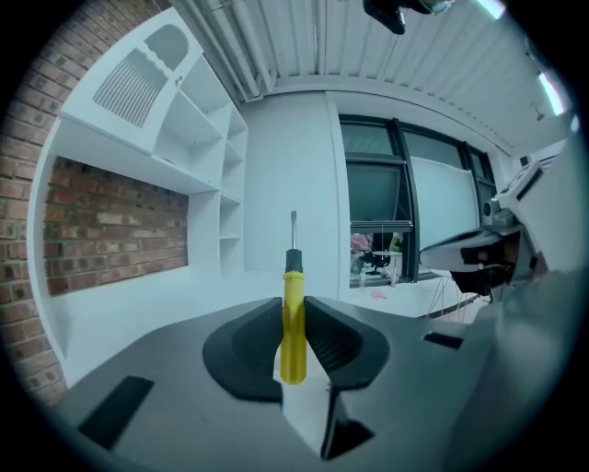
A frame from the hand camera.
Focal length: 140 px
The shelves at [198, 147] sit 0.64 m from the camera.
The distance from the camera to the point at [404, 150] is 1.26 m.
Comparing how far the point at [366, 269] and the point at [219, 113] are from the camera, the farther is the point at [366, 269].
The distance from the camera to the point at [314, 214] comes out to 1.15 m.
The distance from the point at [372, 147] to the shelves at [198, 147] is 1.86 m.
